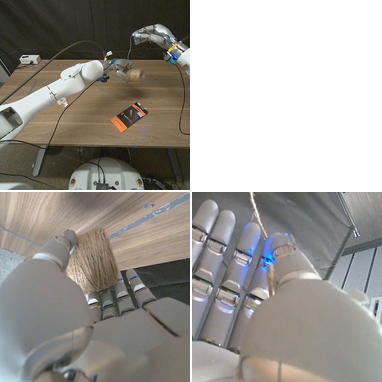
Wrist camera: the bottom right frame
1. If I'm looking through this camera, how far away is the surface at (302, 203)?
92.3cm
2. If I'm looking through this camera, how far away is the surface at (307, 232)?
92.1cm
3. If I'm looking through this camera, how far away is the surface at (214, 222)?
12.4cm
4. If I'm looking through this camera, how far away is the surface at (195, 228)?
11.1cm
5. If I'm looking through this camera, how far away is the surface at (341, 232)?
115.9cm
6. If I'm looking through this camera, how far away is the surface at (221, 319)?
10.4cm
